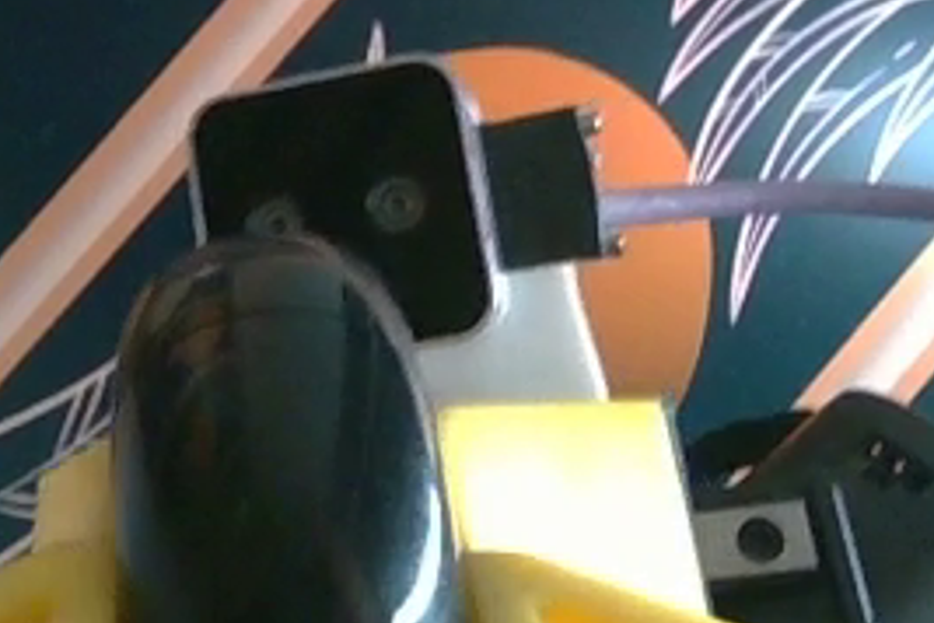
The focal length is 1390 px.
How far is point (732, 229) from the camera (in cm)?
69.9
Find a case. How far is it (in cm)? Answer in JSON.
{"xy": [292, 530], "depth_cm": 7.4}
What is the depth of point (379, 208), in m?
0.202
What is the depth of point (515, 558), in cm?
8.7
